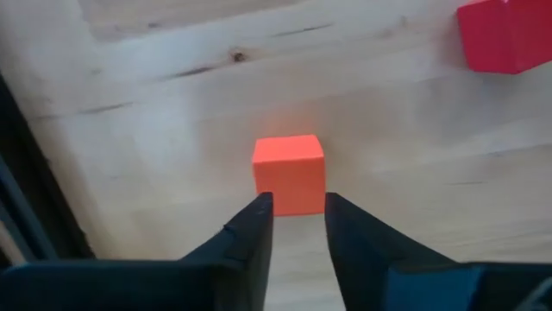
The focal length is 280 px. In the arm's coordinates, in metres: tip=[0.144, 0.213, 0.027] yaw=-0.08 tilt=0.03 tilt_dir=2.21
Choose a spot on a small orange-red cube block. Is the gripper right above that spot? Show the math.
Small orange-red cube block: pixel (288, 156)
Where the gripper would land: (302, 197)
Offset right in the image: about -0.006 m
Offset up in the image: about 0.017 m
Image right, in the arm's axes = (cos(yaw), sin(yaw)) = (cos(-0.08), sin(-0.08)) = (0.997, -0.080)
Image up, in the arm's axes = (-sin(yaw), cos(yaw)) = (0.080, 0.997)
Move = offset right * image right + offset up * image up = -0.006 * (0.997, -0.080) + 0.017 * (0.080, 0.997) = (-0.005, 0.017) m
New position = tip + move = (0.144, 0.213) + (-0.005, 0.017) = (0.139, 0.230) m
Length of the move = sqrt((-0.005)^2 + 0.017^2) = 0.018 m
Lined up (within 0.02 m)? 0.018 < 0.02, so yes
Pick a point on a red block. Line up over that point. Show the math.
Red block: pixel (504, 25)
Where the gripper would land: (302, 197)
Offset right in the image: about 0.072 m
Offset up in the image: about 0.066 m
Image right, in the arm's axes = (cos(yaw), sin(yaw)) = (cos(-0.08), sin(-0.08)) = (0.997, -0.080)
Image up, in the arm's axes = (-sin(yaw), cos(yaw)) = (0.080, 0.997)
Move = offset right * image right + offset up * image up = 0.072 * (0.997, -0.080) + 0.066 * (0.080, 0.997) = (0.077, 0.060) m
New position = tip + move = (0.144, 0.213) + (0.077, 0.060) = (0.221, 0.273) m
Length of the move = sqrt(0.077^2 + 0.060^2) = 0.098 m
Lined up already (within 0.02 m)? 0.098 >= 0.02, so no
